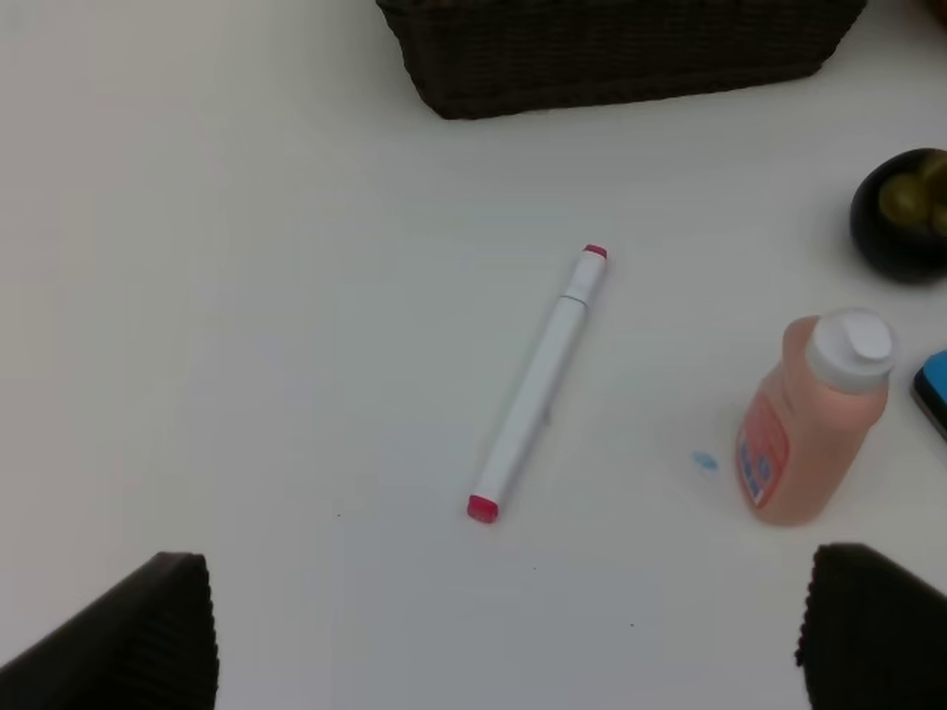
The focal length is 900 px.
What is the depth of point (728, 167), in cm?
48.0
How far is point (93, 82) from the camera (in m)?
0.518
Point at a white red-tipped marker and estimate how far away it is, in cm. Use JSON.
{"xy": [542, 385], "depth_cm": 39.4}
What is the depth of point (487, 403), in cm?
39.9
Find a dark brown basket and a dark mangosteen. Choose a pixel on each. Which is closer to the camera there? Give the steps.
Dark brown basket: at (622, 67), depth ≈ 47.7 cm
Dark mangosteen: at (903, 212), depth ≈ 41.2 cm
Comparison: 41.2 < 47.7
Closer: dark mangosteen
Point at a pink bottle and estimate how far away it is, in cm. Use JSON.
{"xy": [805, 429], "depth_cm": 32.0}
